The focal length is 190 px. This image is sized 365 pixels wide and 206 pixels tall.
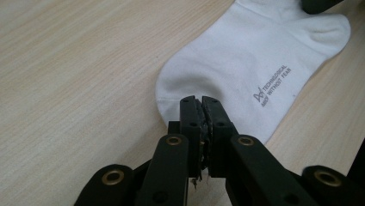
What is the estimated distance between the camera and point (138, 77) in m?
0.123

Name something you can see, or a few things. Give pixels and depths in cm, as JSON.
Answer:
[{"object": "white sock", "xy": [253, 60], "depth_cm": 14.0}]

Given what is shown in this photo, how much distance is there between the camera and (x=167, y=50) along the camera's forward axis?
13.4 centimetres

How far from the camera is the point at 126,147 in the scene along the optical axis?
10.6 cm

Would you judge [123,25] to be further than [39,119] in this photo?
Yes

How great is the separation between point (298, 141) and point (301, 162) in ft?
0.042

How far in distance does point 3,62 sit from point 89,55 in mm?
50

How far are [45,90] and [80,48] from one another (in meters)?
0.035

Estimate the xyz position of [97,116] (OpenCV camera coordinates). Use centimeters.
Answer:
(-5.0, 0.8, 11.0)

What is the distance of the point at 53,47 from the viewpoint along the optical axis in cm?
12.3

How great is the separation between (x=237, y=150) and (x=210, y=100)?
0.036 m

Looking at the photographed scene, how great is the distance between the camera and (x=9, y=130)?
0.101m

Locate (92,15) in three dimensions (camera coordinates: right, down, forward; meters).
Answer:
(-0.066, -0.065, 0.137)

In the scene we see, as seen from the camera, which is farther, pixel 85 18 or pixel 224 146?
pixel 85 18

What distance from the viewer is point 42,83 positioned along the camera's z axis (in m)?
0.113

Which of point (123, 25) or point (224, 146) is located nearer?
point (224, 146)

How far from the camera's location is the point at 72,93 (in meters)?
0.113

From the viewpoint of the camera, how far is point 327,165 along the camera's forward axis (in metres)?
0.117
